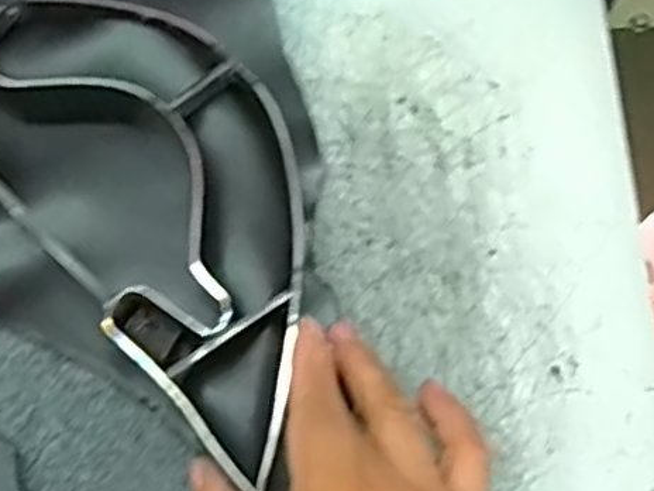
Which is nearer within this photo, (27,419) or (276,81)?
(27,419)

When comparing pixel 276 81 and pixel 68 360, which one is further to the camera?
pixel 276 81

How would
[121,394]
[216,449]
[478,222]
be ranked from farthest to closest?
1. [478,222]
2. [121,394]
3. [216,449]

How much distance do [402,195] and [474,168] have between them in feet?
0.114

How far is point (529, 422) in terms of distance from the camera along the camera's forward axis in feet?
1.185

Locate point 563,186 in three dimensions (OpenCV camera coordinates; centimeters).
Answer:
(10.4, -2.6, 39.8)

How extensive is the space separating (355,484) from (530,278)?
138mm

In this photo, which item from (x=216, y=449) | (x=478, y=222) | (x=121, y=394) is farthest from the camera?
(x=478, y=222)

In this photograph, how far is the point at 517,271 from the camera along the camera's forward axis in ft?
1.256

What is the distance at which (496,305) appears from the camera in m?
0.376

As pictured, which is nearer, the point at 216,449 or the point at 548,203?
the point at 216,449

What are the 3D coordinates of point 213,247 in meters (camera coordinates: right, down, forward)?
(-0.046, 0.001, 0.355)

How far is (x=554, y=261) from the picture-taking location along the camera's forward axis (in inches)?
15.21

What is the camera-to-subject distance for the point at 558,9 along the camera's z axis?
1.391 feet

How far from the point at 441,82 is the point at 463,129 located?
25mm

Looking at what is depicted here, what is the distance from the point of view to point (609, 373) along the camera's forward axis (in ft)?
1.213

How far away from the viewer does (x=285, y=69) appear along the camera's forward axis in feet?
1.330

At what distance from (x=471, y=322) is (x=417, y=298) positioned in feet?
0.080

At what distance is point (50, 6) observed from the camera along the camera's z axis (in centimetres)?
37.6

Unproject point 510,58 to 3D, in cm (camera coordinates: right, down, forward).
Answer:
(8.4, -8.6, 41.7)

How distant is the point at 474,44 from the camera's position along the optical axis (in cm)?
41.9

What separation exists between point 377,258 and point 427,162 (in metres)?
0.051

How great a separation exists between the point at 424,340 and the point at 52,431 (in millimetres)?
157
